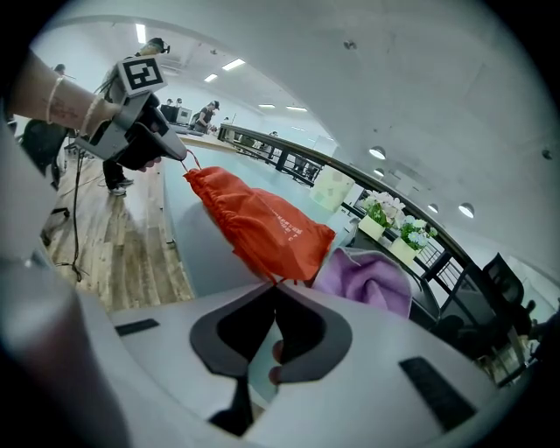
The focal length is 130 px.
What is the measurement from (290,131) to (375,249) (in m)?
6.20

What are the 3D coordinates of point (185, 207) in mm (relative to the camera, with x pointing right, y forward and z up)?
(-169, 211, 22)

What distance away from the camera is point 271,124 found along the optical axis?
5.20 meters

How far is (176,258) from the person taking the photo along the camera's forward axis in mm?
806

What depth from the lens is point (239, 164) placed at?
26.28 inches

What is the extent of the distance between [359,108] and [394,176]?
132.96 inches

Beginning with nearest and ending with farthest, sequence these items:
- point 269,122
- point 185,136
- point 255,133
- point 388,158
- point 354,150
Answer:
point 185,136 < point 255,133 < point 388,158 < point 354,150 < point 269,122

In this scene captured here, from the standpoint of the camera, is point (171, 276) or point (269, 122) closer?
point (171, 276)

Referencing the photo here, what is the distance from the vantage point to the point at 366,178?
0.69 m

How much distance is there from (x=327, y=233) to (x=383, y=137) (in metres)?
5.05

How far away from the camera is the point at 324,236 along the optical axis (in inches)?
10.86

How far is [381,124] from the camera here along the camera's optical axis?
8.895 ft

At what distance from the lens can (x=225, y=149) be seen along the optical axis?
3.985 ft

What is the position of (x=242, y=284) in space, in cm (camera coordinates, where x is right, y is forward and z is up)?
(-4.3, 14.5, -7.8)

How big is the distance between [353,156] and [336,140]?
5.325ft

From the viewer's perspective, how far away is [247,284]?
0.15 meters

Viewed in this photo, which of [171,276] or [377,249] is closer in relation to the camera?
[377,249]
